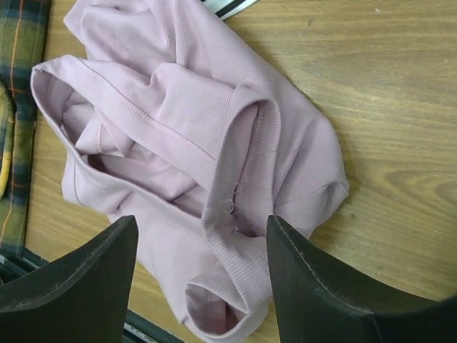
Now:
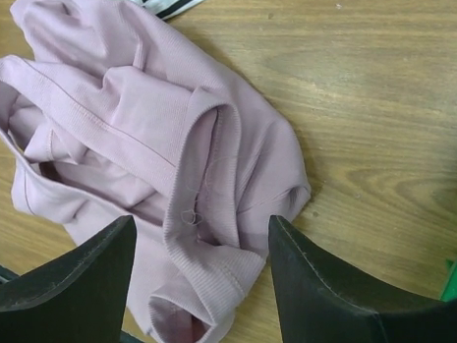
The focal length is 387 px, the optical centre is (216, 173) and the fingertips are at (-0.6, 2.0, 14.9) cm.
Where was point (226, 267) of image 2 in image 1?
[261, 256]
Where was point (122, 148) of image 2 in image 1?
[166, 142]
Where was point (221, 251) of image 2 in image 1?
[257, 241]
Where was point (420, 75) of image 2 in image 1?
out of view
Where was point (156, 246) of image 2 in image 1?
[194, 237]
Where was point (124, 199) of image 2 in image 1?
[166, 191]
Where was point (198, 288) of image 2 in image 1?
[233, 275]
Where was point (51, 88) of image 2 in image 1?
[102, 85]
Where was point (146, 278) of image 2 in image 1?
[184, 268]
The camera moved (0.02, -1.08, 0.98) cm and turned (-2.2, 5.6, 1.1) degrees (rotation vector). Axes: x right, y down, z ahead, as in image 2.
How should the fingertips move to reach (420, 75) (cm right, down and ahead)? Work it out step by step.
Same point in image 1: out of view, so can't triangulate
Depth ≈ 23.2 cm
Right of the camera ≈ 12.4 cm
Down from the camera ≈ -6.0 cm
Offset = (right, down, depth) − fingertips = (12.4, -6.0, 23.2) − (-0.6, 2.0, 14.9) = (13.0, -8.0, 8.3) cm
Between the fingers? no
